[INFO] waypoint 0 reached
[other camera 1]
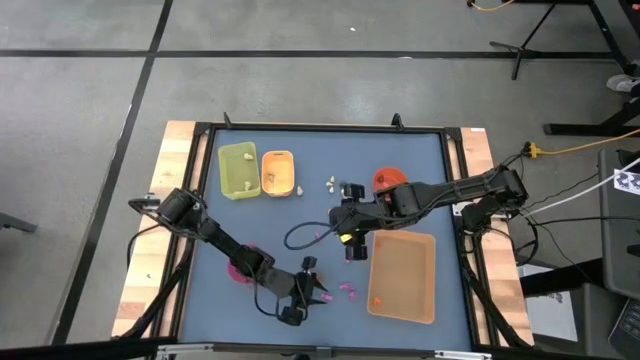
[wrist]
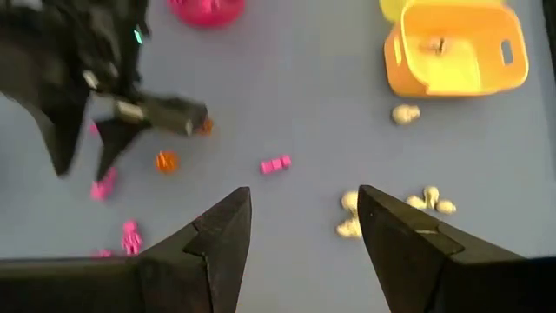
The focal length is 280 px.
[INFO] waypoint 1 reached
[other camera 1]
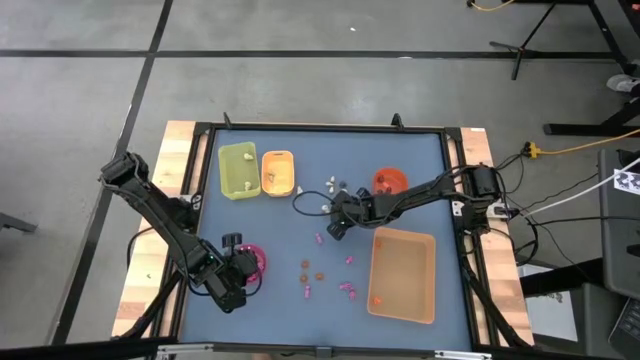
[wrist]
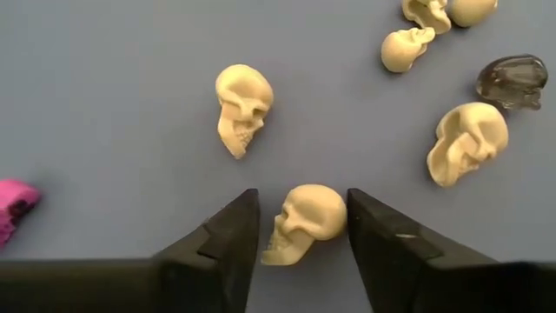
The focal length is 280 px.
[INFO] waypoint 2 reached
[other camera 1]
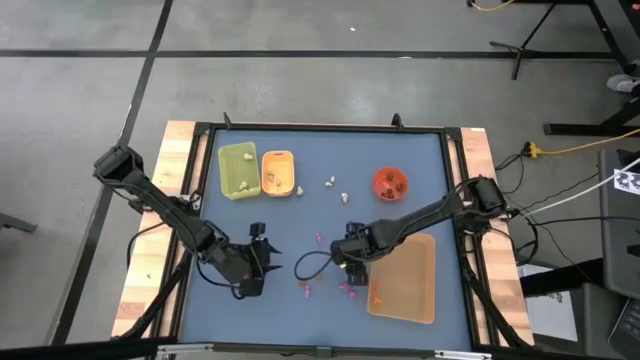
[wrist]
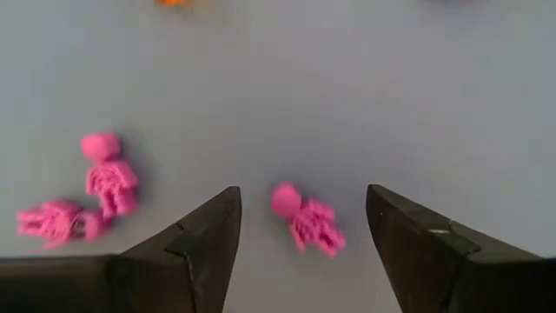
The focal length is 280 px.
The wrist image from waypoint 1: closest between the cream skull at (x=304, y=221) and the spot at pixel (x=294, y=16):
The cream skull at (x=304, y=221).
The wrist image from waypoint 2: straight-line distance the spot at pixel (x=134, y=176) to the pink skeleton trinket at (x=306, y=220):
0.074 m.
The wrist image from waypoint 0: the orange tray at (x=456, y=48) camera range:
0.385 m.
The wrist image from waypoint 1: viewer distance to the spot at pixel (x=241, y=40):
0.121 m.
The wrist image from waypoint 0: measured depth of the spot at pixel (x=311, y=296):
0.301 m.
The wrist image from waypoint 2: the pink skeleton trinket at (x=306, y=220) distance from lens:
0.110 m.
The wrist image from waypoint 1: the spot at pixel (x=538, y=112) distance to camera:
0.117 m.
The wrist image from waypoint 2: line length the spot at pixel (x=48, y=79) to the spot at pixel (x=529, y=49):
0.200 m.
